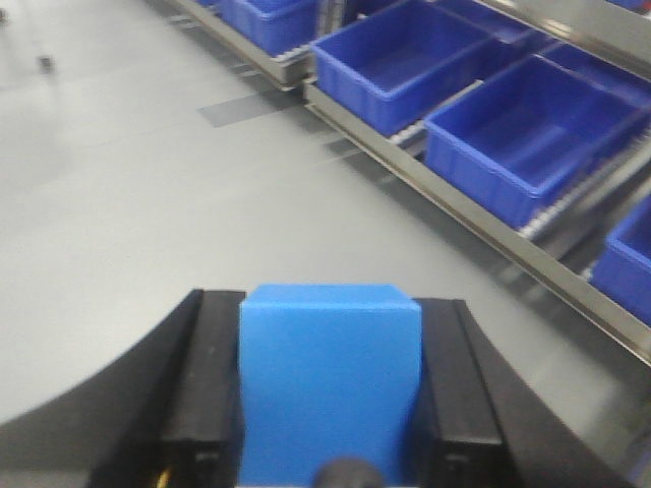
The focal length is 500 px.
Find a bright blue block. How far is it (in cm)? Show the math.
Location: (330, 382)
Opposite edges: (240, 385), (418, 386)
Span in the image = √((418 - 240)² + (386 - 385)²) = 178 px
True span ≈ 3.5 cm
Depth = focal length × true span / span in the image = 500 × 3.5 / 178 = 9.8 cm
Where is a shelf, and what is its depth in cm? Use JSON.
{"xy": [479, 219], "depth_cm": 129.6}
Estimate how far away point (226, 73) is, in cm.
209.3
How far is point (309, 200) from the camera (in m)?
1.617
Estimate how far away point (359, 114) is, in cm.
151.8
